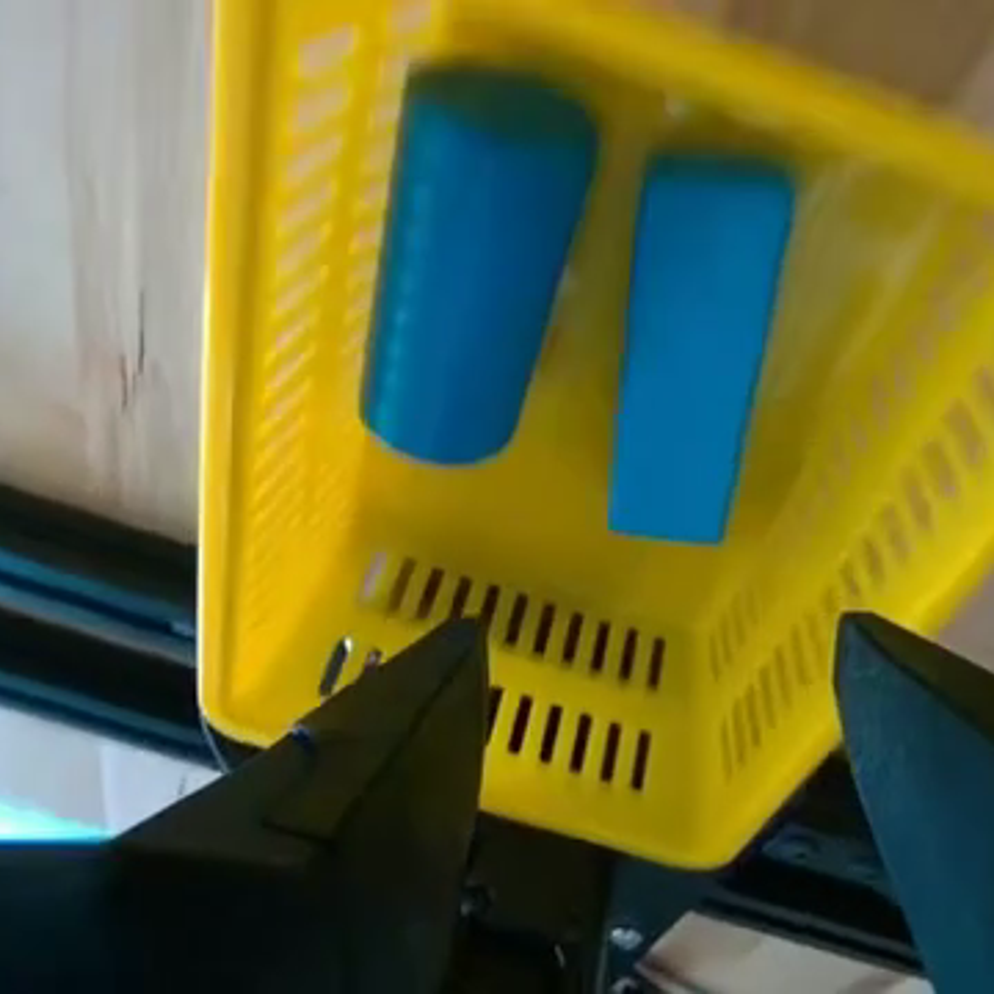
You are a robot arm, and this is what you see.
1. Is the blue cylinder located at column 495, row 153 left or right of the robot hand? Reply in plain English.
With respect to the fingers, the blue cylinder located at column 495, row 153 is located on the left.
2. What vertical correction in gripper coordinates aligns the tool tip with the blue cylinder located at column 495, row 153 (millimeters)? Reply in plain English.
The up/down move of the end effector in its own frame that lines it up with the blue cylinder located at column 495, row 153 is 59 mm up.
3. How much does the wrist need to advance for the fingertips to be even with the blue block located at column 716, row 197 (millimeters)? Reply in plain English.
Looking down the gripper's axis, the fingertips are behind the blue block located at column 716, row 197 by 48 mm.
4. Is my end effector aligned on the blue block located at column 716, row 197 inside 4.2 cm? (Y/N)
N
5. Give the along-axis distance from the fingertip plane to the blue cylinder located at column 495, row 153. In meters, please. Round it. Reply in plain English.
The approach-axis offset between the TCP and the blue cylinder located at column 495, row 153 is 0.04 m.
